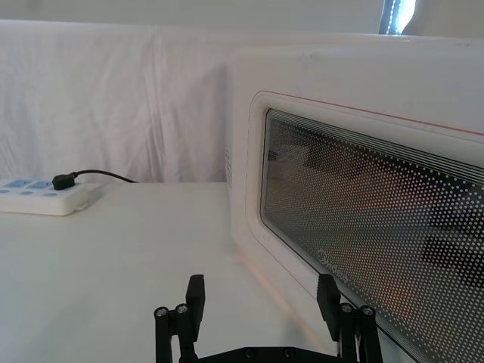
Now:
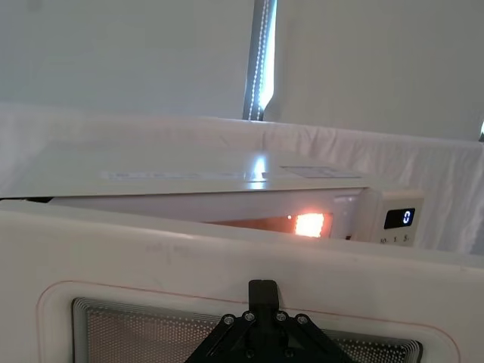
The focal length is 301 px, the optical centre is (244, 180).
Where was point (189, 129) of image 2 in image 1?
[332, 44]
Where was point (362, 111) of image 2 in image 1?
out of view
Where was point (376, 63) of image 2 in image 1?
out of view
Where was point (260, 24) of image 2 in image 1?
out of view
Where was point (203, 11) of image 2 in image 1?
out of view
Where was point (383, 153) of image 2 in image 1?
out of view
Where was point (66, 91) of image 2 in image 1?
[225, 26]
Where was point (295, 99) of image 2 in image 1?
[439, 17]
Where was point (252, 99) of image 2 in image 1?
[390, 22]
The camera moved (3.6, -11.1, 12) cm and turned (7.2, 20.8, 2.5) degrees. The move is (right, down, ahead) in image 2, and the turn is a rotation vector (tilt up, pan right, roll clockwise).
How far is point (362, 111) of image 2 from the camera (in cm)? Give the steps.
In image 1: out of view, so can't triangulate
Estimated depth ≈ 95.5 cm
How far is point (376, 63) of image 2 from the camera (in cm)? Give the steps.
In image 1: out of view, so can't triangulate
Estimated depth ≈ 91.8 cm
